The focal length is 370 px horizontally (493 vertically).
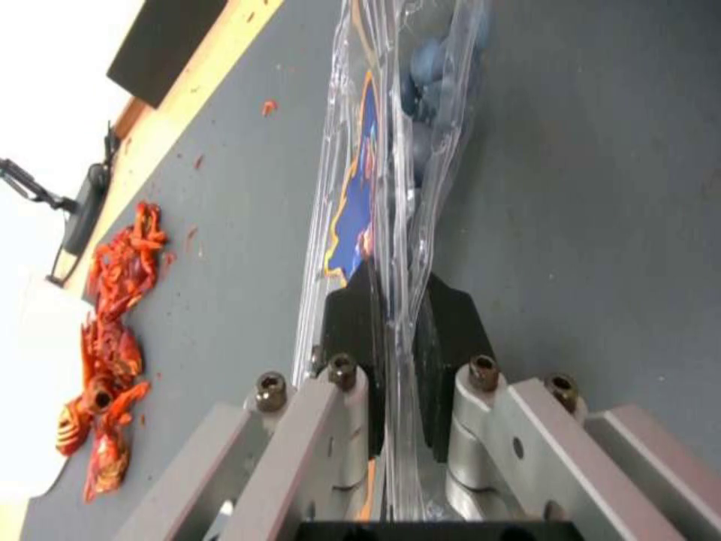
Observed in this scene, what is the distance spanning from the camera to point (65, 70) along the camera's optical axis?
657 millimetres

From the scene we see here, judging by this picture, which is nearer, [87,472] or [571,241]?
[571,241]

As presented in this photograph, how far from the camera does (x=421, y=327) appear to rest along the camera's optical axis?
0.379 ft

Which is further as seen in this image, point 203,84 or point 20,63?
point 20,63

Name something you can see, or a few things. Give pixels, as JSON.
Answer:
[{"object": "lid", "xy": [352, 204]}]

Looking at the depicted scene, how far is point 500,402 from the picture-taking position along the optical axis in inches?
3.23

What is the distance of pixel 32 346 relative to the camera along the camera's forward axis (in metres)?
0.401

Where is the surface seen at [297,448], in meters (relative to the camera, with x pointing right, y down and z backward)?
(-0.012, 0.025, -0.069)

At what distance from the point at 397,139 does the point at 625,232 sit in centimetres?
8.3

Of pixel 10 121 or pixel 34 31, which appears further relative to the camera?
pixel 10 121

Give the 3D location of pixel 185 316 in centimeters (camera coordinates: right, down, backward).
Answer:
(-16.3, 3.0, -33.3)

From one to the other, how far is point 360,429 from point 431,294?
1.66 inches

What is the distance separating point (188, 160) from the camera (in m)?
0.438

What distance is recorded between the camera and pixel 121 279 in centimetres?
41.4

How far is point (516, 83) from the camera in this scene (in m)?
0.170

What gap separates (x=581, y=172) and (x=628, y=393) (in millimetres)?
64

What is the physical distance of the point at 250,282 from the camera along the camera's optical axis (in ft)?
0.912

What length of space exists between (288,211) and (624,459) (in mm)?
234
